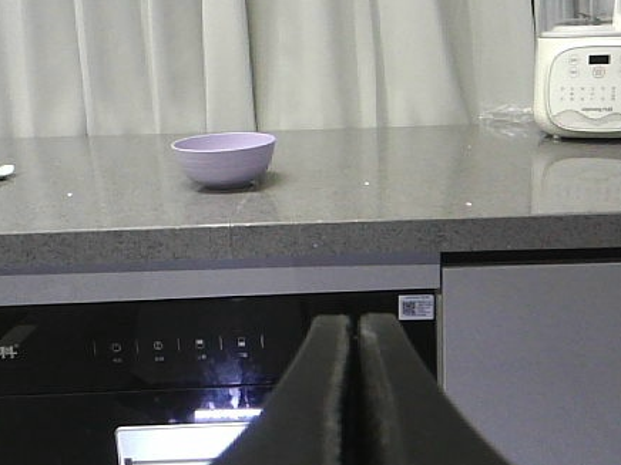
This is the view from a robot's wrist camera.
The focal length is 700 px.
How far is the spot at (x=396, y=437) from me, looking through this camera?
8 centimeters
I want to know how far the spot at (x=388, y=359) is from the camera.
10 centimeters
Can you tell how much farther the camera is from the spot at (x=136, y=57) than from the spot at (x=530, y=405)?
55 centimeters
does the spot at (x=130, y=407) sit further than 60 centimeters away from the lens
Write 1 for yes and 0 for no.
1
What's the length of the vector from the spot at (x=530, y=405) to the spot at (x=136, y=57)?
96 centimeters
